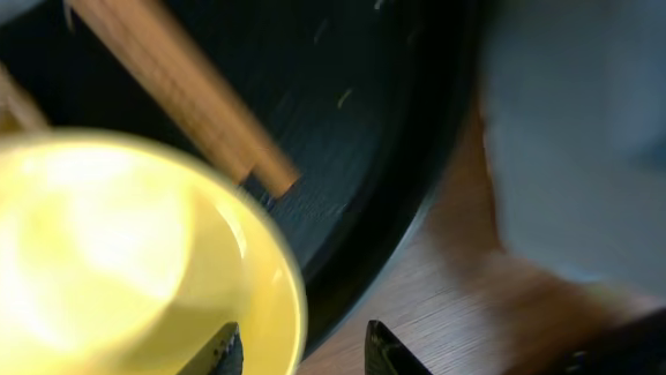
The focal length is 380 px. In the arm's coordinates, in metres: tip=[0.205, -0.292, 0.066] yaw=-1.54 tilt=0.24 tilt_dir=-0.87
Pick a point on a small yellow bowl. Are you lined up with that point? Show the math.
Small yellow bowl: pixel (110, 253)
Spot straight below the gripper: (273, 237)
Gap right in the image ≈ -0.066 m
Gap up in the image ≈ -0.001 m
Image right, in the arm's axes = (cos(yaw), sin(yaw)) = (cos(-1.54), sin(-1.54)) = (0.031, -1.000)
Image up, in the arm's axes = (-sin(yaw), cos(yaw)) = (1.000, 0.031)
Move = gap right × image right + gap up × image up = -0.066 × (0.031, -1.000) + (-0.001) × (1.000, 0.031) = (-0.003, 0.066) m
Target = tip + move = (0.205, -0.292) + (-0.003, 0.066) = (0.202, -0.226) m
Length of the move = √((-0.003)² + 0.066²) = 0.066 m
Lined up (within 0.02 m)? 0.066 ≥ 0.02, so no
